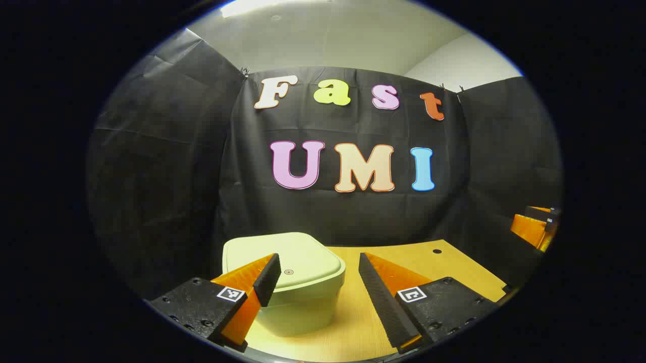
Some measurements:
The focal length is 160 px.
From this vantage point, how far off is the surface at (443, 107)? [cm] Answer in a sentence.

The estimated depth of the surface at (443, 107) from the camera is 76.5 centimeters.

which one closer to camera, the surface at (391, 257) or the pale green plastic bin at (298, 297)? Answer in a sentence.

Between the surface at (391, 257) and the pale green plastic bin at (298, 297), the lens is nearest to the pale green plastic bin at (298, 297).

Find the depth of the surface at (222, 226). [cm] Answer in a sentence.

The camera sees the surface at (222, 226) at a depth of 80.7 centimeters.

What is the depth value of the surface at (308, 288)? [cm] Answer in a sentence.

In this image, the depth of the surface at (308, 288) is roughly 17.1 centimeters.

